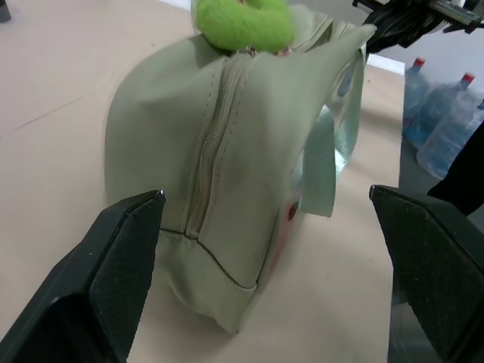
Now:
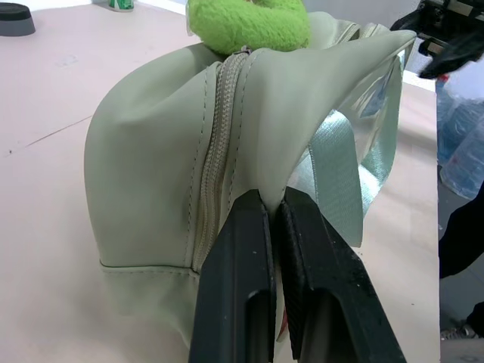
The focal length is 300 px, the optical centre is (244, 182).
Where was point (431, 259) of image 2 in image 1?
hidden
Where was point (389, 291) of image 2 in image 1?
[350, 249]
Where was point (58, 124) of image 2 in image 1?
[44, 110]
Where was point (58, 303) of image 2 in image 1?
hidden
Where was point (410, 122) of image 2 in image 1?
[379, 104]
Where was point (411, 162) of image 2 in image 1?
[378, 140]
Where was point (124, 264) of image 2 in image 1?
hidden
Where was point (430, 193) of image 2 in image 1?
[393, 167]
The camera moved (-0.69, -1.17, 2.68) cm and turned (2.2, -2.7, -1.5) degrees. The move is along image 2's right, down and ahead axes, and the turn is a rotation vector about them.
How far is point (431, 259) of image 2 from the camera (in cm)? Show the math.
In image 1: hidden, so can't triangulate
Depth ≈ 25.4 cm
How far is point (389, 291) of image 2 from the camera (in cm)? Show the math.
In image 1: (350, 249)
Lens distortion: small
Without the rotation = (350, 249) rotated by (-2.2, 2.7, 1.5) degrees = (365, 266)
Shift in y = 266 − 291 = -25 px
Pixels from centre = 266 − 182 = 84 px
Depth = (focal length × move down − pixels from centre × move ahead) ÷ shift = (300 × (-1.17) − 84 × 2.68) ÷ (-25) = (-351 − 225.12) ÷ (-25) = -576.12 ÷ (-25) = 23.0 cm
